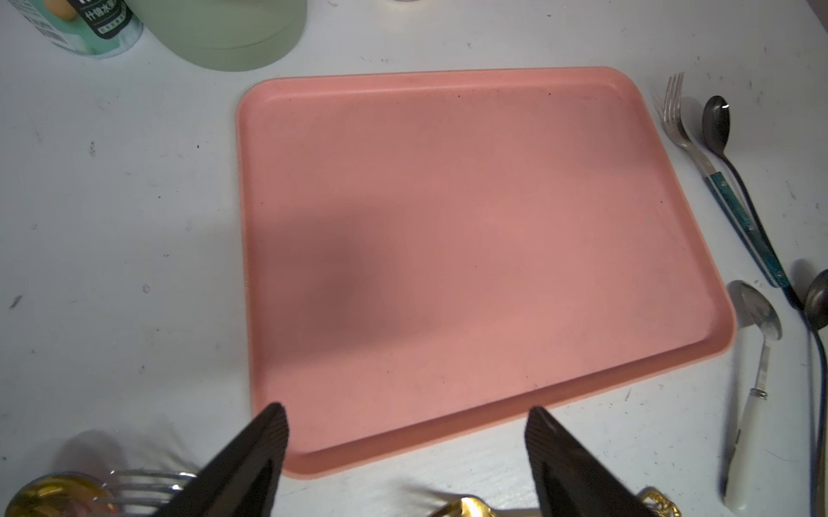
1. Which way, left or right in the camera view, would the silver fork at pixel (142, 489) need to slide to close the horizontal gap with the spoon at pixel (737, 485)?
Right.
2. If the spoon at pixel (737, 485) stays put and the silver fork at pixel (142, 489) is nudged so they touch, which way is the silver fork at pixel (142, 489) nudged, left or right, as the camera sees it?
Right.
